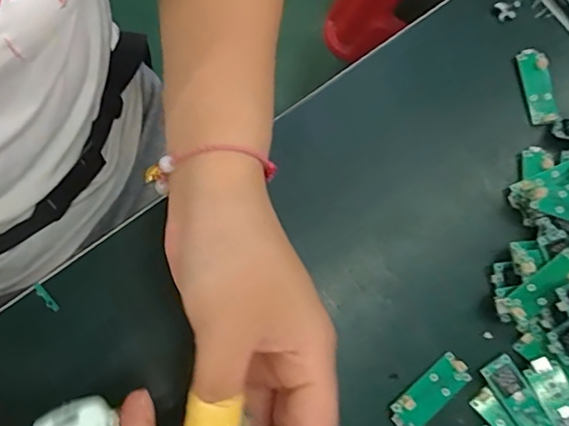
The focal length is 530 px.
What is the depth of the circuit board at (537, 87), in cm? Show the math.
Opposite edges: (529, 48), (545, 125)
True size: about 5.1 cm
Apparent size = sqrt((545 - 529)^2 + (125 - 48)^2) = 79 px
Distance from the camera = focal length * true size / apparent size = 530 * 5.1 / 79 = 34.2 cm
